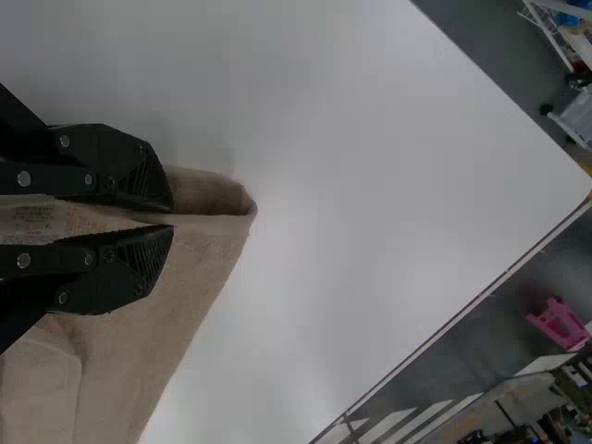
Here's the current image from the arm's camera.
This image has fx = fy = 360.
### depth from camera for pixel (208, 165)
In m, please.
From where the picture was taken, pixel (208, 165) is about 0.234 m away.

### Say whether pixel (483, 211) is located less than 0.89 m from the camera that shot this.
Yes.

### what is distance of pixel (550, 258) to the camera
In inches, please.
Along the camera's viewing axis, pixel (550, 258) is 113.4 in out.

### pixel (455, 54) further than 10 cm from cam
Yes.

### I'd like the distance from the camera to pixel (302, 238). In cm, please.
The z-distance from the camera to pixel (302, 238) is 31.4 cm.

